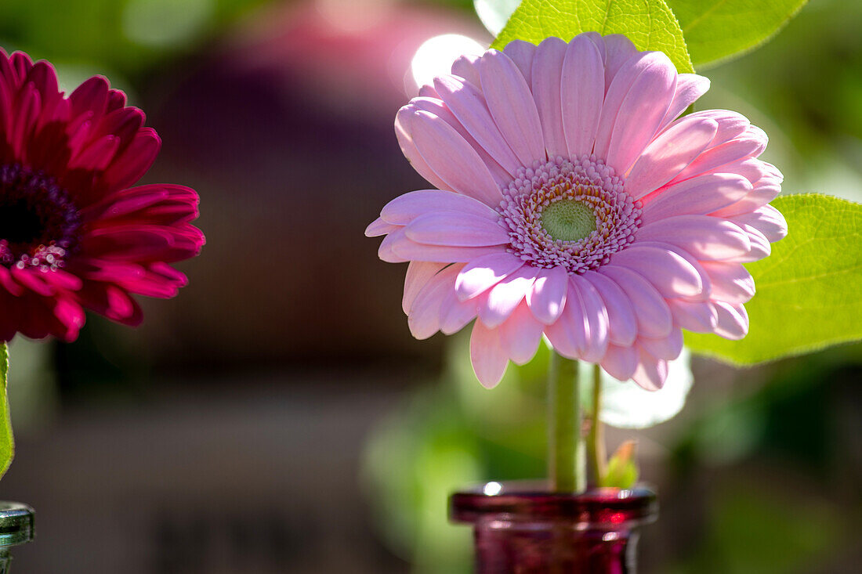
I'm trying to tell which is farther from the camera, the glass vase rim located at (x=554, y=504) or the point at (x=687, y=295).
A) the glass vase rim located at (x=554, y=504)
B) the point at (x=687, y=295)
A
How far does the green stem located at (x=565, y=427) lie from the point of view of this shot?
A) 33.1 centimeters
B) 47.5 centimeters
A
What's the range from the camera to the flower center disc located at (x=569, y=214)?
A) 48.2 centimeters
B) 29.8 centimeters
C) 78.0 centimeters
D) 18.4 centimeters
B
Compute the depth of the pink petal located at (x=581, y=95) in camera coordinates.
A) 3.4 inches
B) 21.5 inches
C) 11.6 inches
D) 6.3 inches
C
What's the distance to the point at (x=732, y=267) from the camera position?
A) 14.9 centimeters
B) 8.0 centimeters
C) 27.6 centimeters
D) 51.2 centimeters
C
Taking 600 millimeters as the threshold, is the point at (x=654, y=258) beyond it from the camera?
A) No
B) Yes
A
